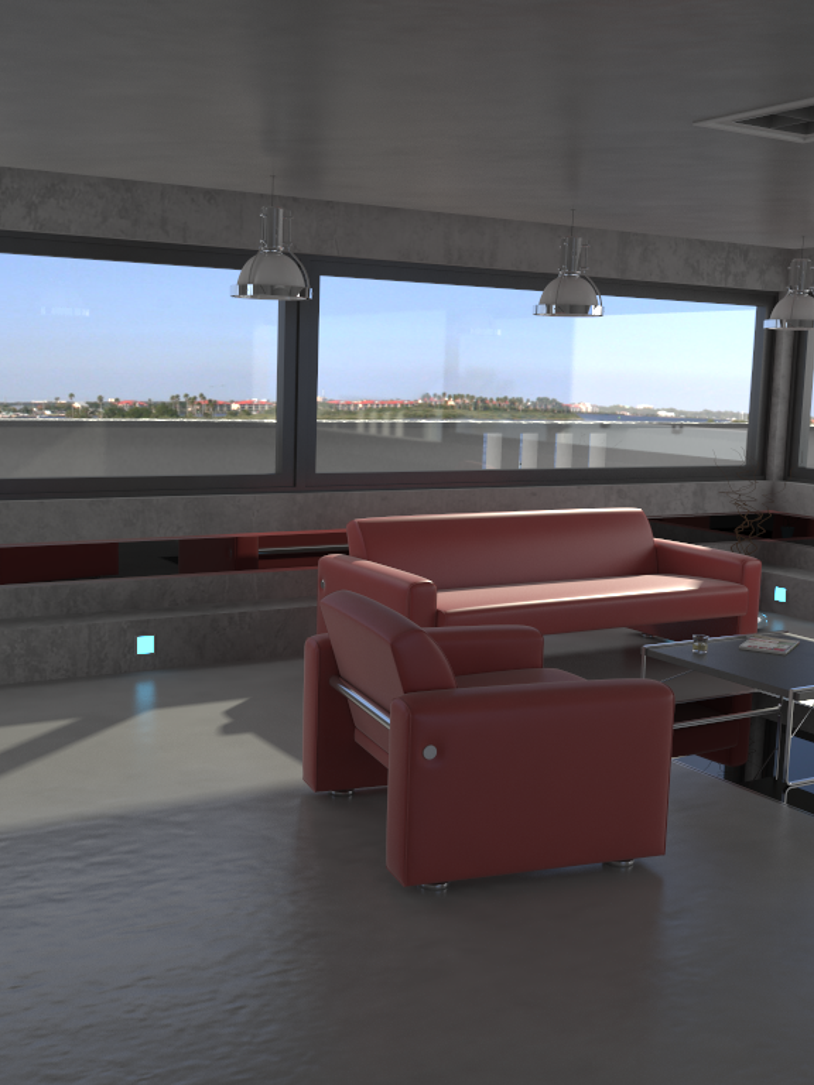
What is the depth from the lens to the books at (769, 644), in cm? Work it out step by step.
Opposite edges: (742, 641), (795, 647)
Actual size across the view ≈ 27.0 cm
Size in the image = √((795 − 742)² + (647 − 641)²) = 53 px
Focal length ≈ 1250 px
Distance from the camera = focal length × actual size ÷ size in the image = 1250 × 27.0 ÷ 53 = 636.8 cm
